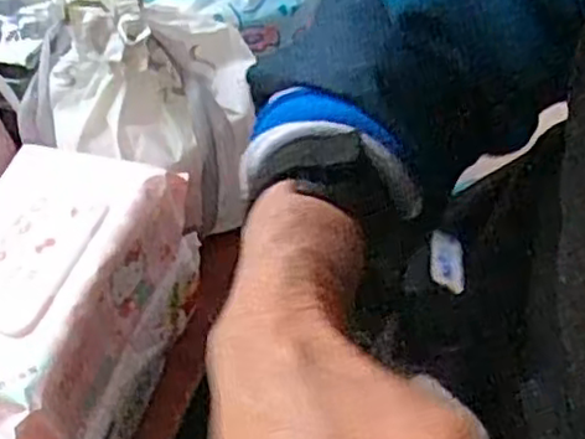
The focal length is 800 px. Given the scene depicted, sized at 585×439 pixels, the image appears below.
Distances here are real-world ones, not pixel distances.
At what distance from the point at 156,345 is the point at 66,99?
187 millimetres

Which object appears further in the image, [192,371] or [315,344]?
[192,371]

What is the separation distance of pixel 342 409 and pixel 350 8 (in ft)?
0.660

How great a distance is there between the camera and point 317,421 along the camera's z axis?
20.4 centimetres

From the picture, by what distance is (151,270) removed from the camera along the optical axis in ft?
1.598

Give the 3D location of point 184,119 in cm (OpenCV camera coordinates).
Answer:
(-7.5, -6.9, 55.0)

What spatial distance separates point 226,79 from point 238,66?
0.019 meters

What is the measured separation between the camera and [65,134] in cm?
55.0

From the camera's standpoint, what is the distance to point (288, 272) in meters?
0.253

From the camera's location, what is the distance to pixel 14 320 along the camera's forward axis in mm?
414

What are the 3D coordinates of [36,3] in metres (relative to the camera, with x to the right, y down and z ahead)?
(-0.203, -0.172, 0.623)

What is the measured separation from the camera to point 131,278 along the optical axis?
464 mm

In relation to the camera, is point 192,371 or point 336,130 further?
point 192,371

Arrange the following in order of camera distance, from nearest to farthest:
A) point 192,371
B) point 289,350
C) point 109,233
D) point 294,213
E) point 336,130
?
point 289,350, point 294,213, point 336,130, point 109,233, point 192,371

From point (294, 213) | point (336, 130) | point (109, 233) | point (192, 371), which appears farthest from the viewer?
point (192, 371)

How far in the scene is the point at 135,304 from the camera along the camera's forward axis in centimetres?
47.4

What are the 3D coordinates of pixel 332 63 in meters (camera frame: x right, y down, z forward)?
(0.016, -0.064, 0.331)

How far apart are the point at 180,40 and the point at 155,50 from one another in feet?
0.128

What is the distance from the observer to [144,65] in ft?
1.706

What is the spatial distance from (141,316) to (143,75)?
159 millimetres

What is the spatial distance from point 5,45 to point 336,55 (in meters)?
0.370

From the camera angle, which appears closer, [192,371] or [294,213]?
[294,213]

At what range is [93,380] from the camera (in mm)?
452
